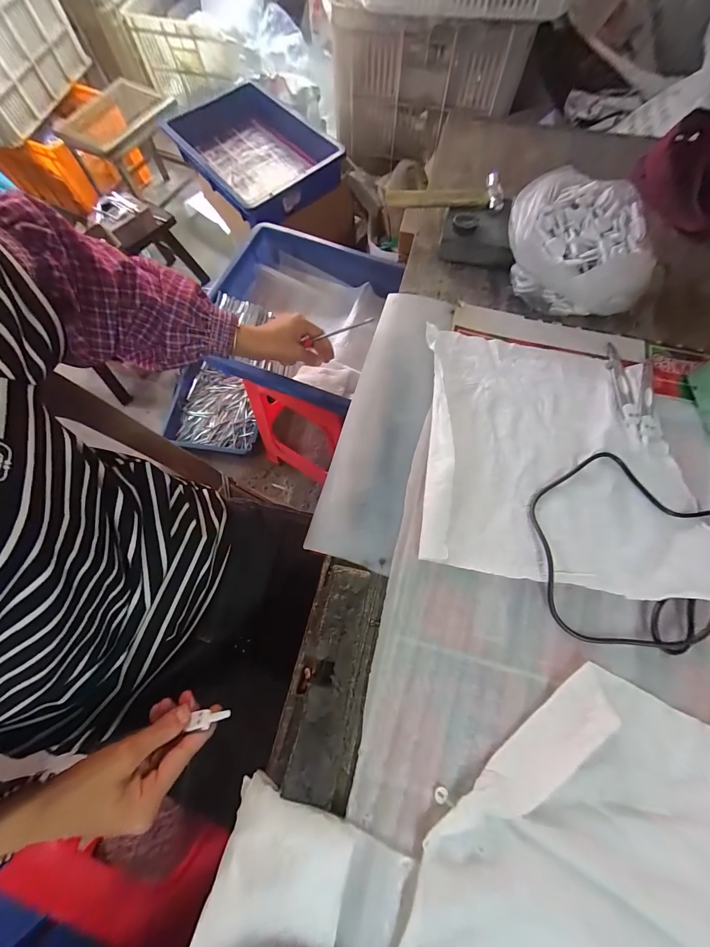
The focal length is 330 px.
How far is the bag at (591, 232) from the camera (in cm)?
42.1
